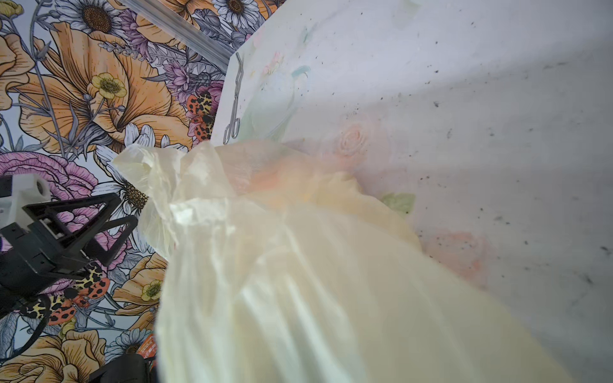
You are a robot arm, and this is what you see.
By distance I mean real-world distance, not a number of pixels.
> I want to know how far the point at (364,29) is from the point at (59,67).
68 centimetres
> The point at (59,67) — depth?
50 centimetres
> The point at (364,29) vs the point at (91,113): is the first one nearer the camera?
Yes
> Compute the depth of the point at (411,361) in camera coordinates.
7 centimetres
> Work out whether the point at (321,33) or the point at (56,22) is the more distant one.
The point at (56,22)
> Compute the depth of the point at (549,260) in camera coordinates.
12 centimetres
> What distance separates the point at (411,361) from the point at (91,113)?
77 centimetres
